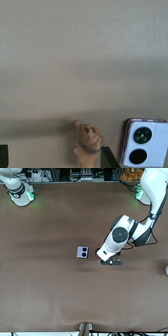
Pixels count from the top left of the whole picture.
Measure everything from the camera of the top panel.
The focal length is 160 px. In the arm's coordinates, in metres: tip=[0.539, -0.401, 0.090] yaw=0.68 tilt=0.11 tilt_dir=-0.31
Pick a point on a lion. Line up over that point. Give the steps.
Lion: at (87, 150)
Spot straight below the gripper: (54, 123)
Gap right in the image ≈ 0.043 m
Gap up in the image ≈ -0.018 m
Image right, in the arm's axes = (cos(yaw), sin(yaw)) = (cos(0.68), sin(0.68)) = (0.778, 0.629)
Image up, in the arm's axes = (-sin(yaw), cos(yaw)) = (-0.629, 0.778)
Move = gap right * image right + gap up * image up = 0.043 * (0.778, 0.629) + (-0.018) * (-0.629, 0.778) = (0.045, 0.013) m
New position = tip + move = (0.539, -0.401) + (0.045, 0.013) = (0.584, -0.388) m
Length of the move = sqrt(0.045^2 + 0.013^2) = 0.047 m
Lined up to begin with (within 0.02 m)? 0.047 >= 0.02, so no
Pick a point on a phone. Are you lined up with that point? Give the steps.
Phone: at (146, 142)
Spot straight below the gripper: (54, 123)
Gap right in the image ≈ 0.150 m
Gap up in the image ≈ -0.032 m
Image right, in the arm's axes = (cos(yaw), sin(yaw)) = (cos(0.68), sin(0.68)) = (0.778, 0.629)
Image up, in the arm's axes = (-sin(yaw), cos(yaw)) = (-0.629, 0.778)
Move = gap right * image right + gap up * image up = 0.150 * (0.778, 0.629) + (-0.032) * (-0.629, 0.778) = (0.137, 0.069) m
New position = tip + move = (0.539, -0.401) + (0.137, 0.069) = (0.676, -0.332) m
Length of the move = sqrt(0.137^2 + 0.069^2) = 0.153 m
Lined up (within 0.02 m)? 0.153 >= 0.02, so no
